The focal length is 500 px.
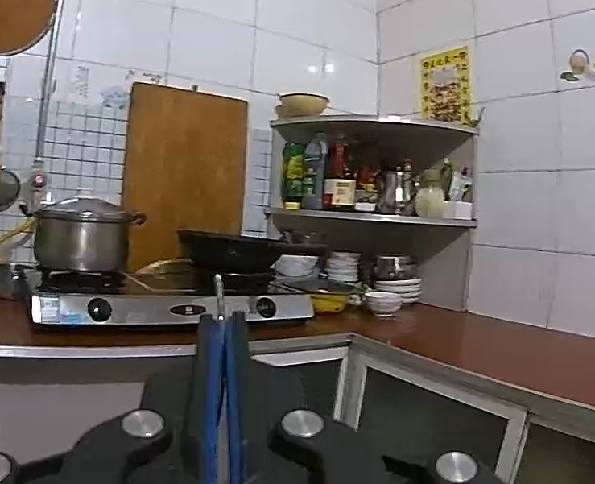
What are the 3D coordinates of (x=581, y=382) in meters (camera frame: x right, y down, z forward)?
(0.601, 0.300, 0.884)

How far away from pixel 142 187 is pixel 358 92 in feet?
3.363

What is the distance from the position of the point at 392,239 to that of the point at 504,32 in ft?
2.868

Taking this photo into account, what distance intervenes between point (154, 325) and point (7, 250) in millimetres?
576

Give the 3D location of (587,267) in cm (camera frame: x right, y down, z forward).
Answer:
(87.7, 9.5, 130.8)

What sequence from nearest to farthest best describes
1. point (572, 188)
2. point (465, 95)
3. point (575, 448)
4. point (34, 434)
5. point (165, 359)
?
point (575, 448) < point (34, 434) < point (165, 359) < point (572, 188) < point (465, 95)

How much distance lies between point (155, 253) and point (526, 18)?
148.4cm

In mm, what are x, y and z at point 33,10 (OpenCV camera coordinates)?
(-793, -708, 1240)

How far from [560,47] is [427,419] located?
118.8cm

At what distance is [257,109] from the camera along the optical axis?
69.03 inches

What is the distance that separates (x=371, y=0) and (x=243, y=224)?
1.196m

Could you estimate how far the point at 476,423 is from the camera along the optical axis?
97.2 centimetres

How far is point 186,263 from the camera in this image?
1539 mm

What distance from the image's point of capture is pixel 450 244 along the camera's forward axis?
1.754m

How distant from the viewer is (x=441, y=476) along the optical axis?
0.228ft

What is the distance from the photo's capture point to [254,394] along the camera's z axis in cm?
9.4

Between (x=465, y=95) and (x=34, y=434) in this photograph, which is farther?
(x=465, y=95)

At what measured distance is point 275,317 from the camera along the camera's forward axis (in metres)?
1.248

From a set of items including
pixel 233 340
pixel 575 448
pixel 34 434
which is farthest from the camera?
pixel 34 434

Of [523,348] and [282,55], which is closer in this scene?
[523,348]

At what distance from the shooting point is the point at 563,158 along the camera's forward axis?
4.530 ft

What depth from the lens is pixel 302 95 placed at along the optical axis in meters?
1.706

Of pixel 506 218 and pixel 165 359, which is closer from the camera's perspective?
pixel 165 359
